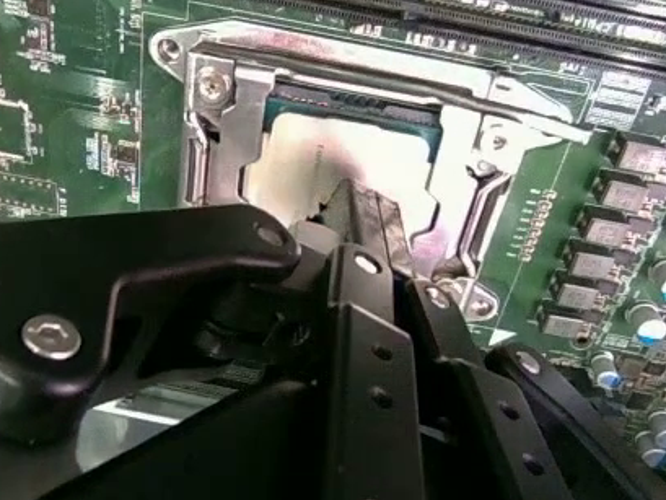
Need to know how much deeper the spot at pixel [357, 308] is than the spot at pixel [48, 318].
1. 51 millimetres
2. 7 millimetres
3. 14 millimetres
4. 27 millimetres
4.
Need to know how much deeper the spot at pixel [582, 375] is than the spot at pixel [209, 458].
1. 205 millimetres
2. 123 millimetres
2.
How far does the camera sit from the spot at pixel [354, 191]?
1. 602 millimetres
2. 159 millimetres
3. 1173 millimetres
4. 309 millimetres
2.
